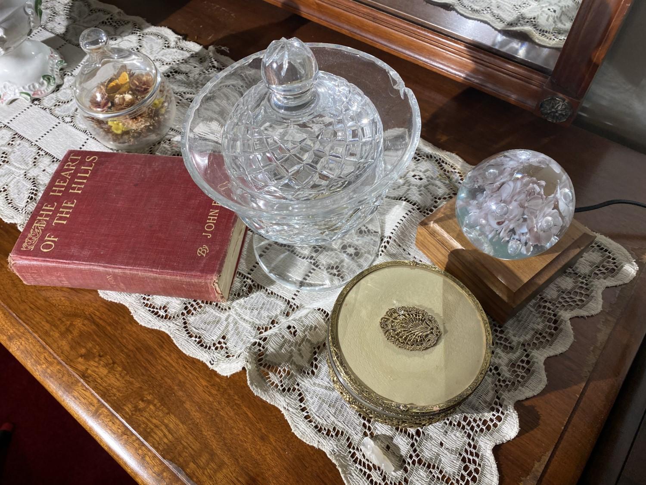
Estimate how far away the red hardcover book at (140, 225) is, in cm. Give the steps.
Edges: (30, 215), (244, 234)
Physical size ≈ 20.5 cm
Size in the image = √((244 − 30)² + (234 − 215)²) = 215 px
Focal length ≈ 490 px
Depth = focal length × physical size ÷ size in the image = 490 × 20.5 ÷ 215 = 46.7 cm
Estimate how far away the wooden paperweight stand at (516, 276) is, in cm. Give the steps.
Edges: (451, 199), (546, 286)
Physical size ≈ 11.7 cm
Size in the image = √((546 − 451)² + (286 − 199)²) = 129 px
Depth = focal length × physical size ÷ size in the image = 490 × 11.7 ÷ 129 = 44.4 cm
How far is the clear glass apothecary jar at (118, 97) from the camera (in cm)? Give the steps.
Edges: (104, 31), (104, 145)
Physical size ≈ 12.7 cm
Size in the image = 145 − 31 = 114 px
Depth = focal length × physical size ÷ size in the image = 490 × 12.7 ÷ 114 = 54.6 cm
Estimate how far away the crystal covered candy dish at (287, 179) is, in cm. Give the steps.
Edges: (299, 39), (299, 288)
Physical size ≈ 21.6 cm
Size in the image = 288 − 39 = 249 px
Depth = focal length × physical size ÷ size in the image = 490 × 21.6 ÷ 249 = 42.5 cm
